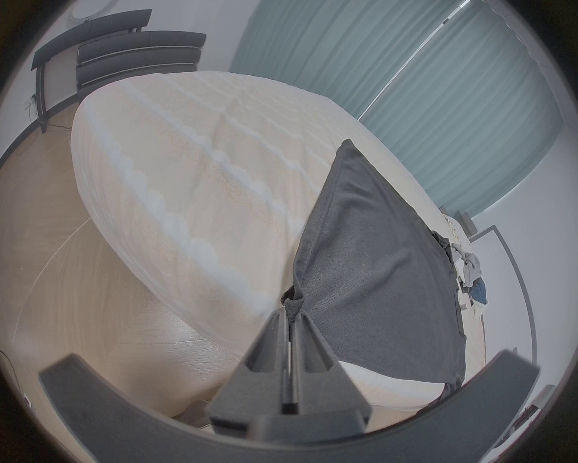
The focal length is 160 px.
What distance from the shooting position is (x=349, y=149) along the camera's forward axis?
32.7 cm

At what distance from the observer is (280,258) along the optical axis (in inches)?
4.71

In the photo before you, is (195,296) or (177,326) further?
(177,326)

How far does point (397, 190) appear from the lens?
40.0 cm

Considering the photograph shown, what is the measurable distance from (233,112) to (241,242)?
219 mm

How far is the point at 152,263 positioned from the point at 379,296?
0.213m

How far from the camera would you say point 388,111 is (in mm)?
1025

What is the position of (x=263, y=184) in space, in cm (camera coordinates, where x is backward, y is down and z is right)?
(-14.9, -4.6, -2.4)

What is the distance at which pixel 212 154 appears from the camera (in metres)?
0.137

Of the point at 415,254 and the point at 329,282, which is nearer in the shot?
the point at 329,282

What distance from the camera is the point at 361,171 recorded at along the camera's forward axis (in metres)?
0.287

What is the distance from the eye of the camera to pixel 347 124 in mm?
603

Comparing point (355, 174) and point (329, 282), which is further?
point (355, 174)

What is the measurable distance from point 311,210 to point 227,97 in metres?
0.266

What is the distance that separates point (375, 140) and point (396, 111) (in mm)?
658

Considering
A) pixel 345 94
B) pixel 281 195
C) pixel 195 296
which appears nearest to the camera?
pixel 195 296

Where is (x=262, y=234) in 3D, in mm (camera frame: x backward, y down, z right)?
(-123, 2, -20)

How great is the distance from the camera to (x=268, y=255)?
0.117m

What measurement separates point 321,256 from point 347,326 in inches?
2.51

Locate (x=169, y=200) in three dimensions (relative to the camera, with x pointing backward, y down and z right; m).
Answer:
(-0.099, -0.024, -0.089)

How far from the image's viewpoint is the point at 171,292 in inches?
4.19

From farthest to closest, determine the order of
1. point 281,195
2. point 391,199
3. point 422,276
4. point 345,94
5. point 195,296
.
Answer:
point 345,94, point 391,199, point 422,276, point 281,195, point 195,296

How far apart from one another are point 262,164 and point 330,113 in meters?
0.648
